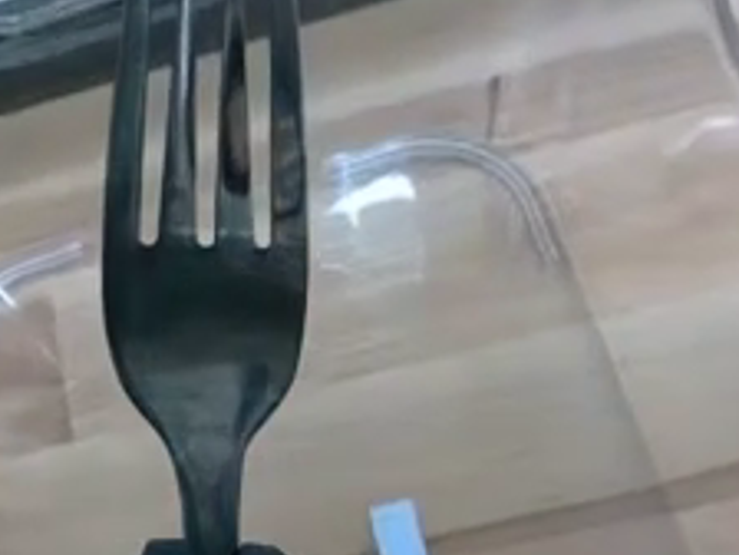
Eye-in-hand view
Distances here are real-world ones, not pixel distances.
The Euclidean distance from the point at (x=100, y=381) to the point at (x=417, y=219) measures 0.083 meters.
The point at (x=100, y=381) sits 0.246 meters from the camera.
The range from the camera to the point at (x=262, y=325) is 0.112 meters.
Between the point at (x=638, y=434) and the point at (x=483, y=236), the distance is 0.055 meters.
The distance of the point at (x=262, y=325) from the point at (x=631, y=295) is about 0.153 meters.
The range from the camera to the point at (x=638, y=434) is 0.237 meters.
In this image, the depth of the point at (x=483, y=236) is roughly 0.258 meters.
